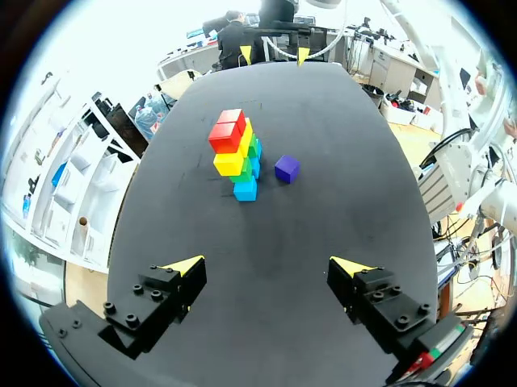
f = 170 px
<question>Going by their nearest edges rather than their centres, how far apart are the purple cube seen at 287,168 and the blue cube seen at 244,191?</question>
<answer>3.6 cm</answer>
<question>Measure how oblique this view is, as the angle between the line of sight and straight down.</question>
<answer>30 degrees</answer>
